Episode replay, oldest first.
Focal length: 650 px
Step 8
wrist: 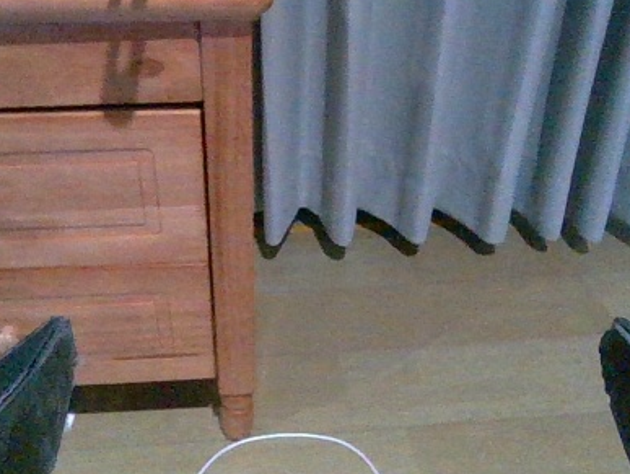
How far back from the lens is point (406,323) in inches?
~37.1 in
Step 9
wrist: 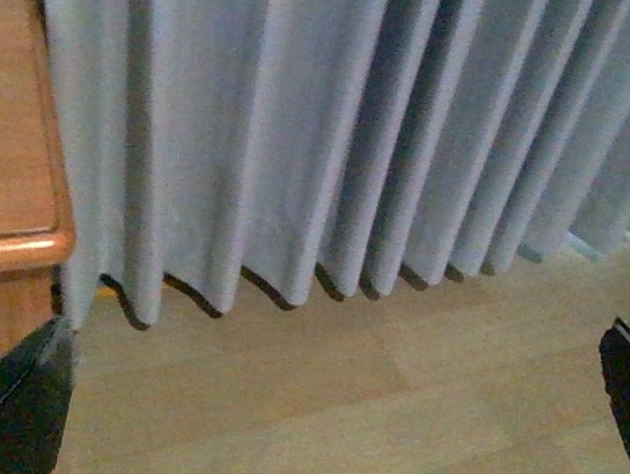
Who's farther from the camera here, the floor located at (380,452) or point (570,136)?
Point (570,136)
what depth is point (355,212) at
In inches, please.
~40.2 in
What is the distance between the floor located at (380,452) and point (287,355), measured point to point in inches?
~8.0 in
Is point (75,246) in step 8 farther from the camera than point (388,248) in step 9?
No
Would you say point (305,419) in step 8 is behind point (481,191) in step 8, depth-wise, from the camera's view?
No
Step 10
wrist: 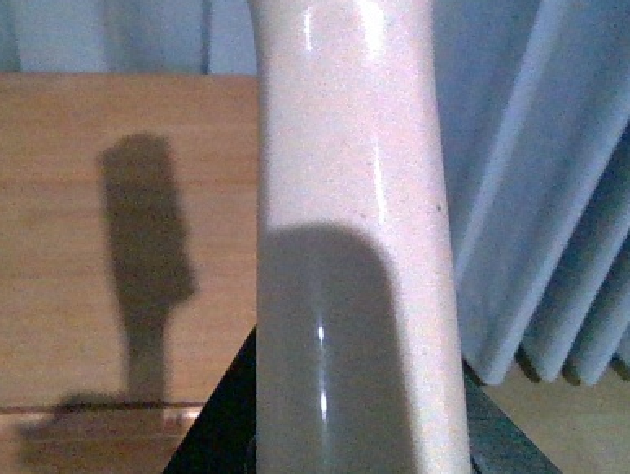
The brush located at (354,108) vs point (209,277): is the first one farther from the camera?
No
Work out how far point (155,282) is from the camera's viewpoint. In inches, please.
~18.2 in
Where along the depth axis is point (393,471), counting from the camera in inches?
~2.6 in
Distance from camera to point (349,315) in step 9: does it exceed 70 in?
No
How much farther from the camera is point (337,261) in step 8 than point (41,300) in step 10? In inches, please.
23.7 in
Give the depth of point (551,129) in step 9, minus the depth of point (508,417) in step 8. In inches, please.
9.8 in
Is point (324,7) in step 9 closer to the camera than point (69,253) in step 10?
No
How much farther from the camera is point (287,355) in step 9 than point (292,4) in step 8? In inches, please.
10.0 in
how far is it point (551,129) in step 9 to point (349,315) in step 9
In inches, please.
~17.8 in
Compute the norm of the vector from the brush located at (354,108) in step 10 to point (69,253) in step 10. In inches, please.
~17.4 in
